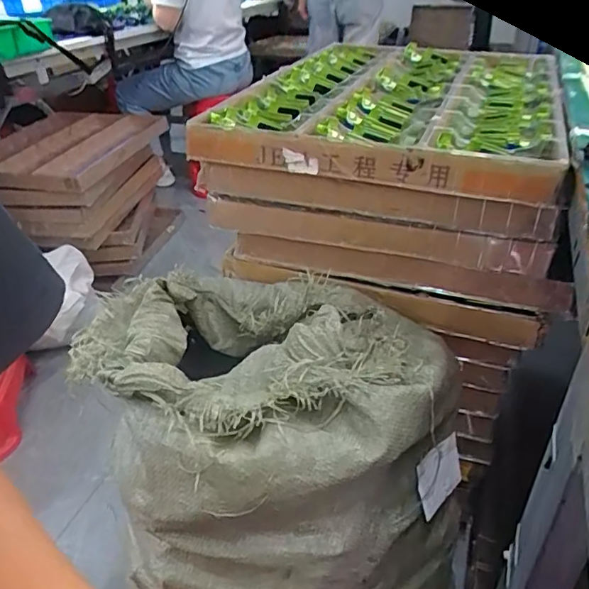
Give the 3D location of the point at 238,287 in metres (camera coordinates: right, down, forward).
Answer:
(-0.081, -0.011, 0.770)

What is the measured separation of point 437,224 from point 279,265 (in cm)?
23.3

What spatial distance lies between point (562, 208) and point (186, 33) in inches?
70.17

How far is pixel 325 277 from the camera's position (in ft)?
2.432

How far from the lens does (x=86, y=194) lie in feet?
4.772

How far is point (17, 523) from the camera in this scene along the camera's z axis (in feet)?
0.766

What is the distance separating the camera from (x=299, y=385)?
517 mm

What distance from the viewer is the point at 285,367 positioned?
0.540 meters

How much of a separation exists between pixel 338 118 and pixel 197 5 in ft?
5.003

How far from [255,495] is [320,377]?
12.6 centimetres

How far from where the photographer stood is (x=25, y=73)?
1.506 metres

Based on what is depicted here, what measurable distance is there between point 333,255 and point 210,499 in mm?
359

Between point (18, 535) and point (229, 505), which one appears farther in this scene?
point (229, 505)

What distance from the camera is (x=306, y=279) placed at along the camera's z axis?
0.663 m

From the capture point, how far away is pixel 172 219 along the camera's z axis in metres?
2.082

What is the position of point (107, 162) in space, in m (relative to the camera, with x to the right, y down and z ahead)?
(-0.549, -0.389, 1.548)

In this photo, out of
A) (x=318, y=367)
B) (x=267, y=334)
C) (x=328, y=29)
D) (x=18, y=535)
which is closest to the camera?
(x=18, y=535)

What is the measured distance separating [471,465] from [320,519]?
0.414m

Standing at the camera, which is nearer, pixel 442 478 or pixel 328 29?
pixel 442 478

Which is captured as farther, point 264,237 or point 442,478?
point 264,237

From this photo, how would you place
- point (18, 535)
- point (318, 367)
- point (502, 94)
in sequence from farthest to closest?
1. point (502, 94)
2. point (318, 367)
3. point (18, 535)

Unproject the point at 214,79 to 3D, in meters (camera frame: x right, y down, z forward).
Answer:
(-0.306, -0.825, 2.018)

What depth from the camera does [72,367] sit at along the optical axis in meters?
0.566
